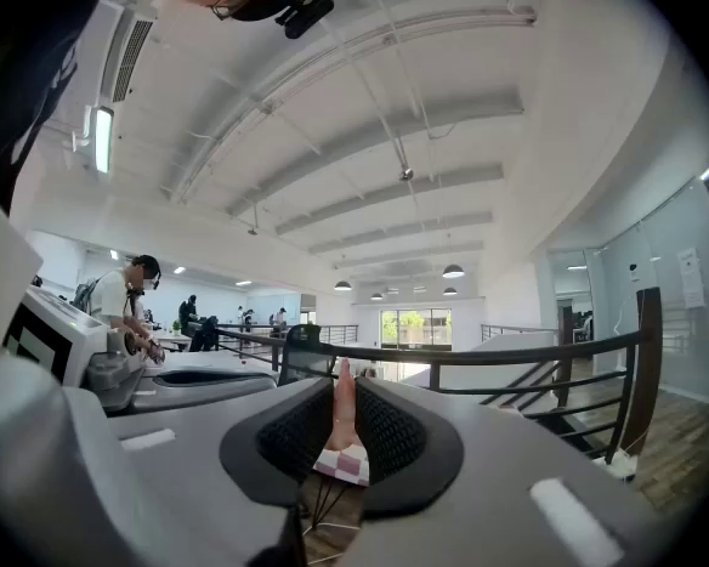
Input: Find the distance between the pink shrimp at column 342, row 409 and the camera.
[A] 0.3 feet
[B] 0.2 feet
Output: A
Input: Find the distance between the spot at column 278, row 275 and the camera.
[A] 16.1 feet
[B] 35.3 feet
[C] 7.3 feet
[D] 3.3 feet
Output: A
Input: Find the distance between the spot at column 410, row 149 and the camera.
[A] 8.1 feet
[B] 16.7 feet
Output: A
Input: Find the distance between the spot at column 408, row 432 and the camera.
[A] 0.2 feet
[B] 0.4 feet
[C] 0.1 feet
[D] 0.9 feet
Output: A
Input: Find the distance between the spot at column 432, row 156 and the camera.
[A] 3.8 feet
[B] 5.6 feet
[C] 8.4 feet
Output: C
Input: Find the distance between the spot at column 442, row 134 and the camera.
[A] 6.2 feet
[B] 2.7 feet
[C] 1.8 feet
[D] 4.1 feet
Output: A
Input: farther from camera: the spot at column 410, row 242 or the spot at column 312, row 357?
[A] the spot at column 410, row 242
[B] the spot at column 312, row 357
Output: A
